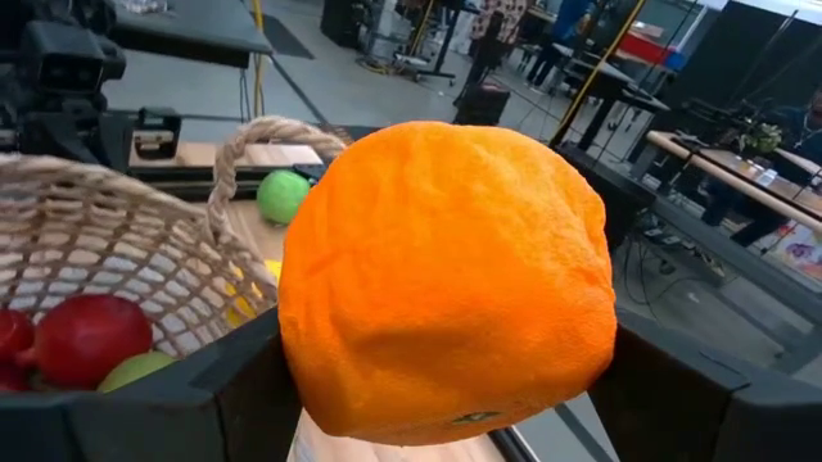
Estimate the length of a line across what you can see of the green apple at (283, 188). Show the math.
Physical size ≈ 8.1 cm
Endpoints: (266, 219), (293, 172)
Size in the image = sqrt((293 - 266)^2 + (219 - 172)^2) = 54 px
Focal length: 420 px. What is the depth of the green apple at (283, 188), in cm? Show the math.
Distance from the camera = focal length * physical size / size in the image = 420 * 8.1 / 54 = 63.0 cm
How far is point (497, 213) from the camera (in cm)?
7.4
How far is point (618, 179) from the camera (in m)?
2.119
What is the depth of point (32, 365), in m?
0.325
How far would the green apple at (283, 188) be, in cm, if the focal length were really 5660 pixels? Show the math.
Distance from the camera = focal length * physical size / size in the image = 5660 * 8.1 / 54 = 849.0 cm
